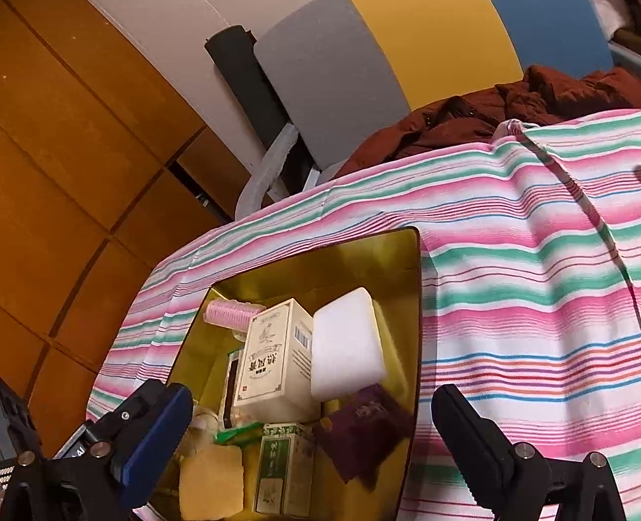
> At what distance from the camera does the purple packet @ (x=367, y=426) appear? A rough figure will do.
~17 centimetres
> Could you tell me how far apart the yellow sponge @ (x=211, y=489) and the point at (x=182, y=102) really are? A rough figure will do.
~146 centimetres
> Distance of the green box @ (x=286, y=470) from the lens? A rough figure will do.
~16 centimetres
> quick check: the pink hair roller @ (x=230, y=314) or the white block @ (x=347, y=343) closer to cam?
The white block
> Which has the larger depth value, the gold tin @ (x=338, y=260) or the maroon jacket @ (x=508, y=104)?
The maroon jacket
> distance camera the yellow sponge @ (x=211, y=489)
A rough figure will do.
~18 centimetres
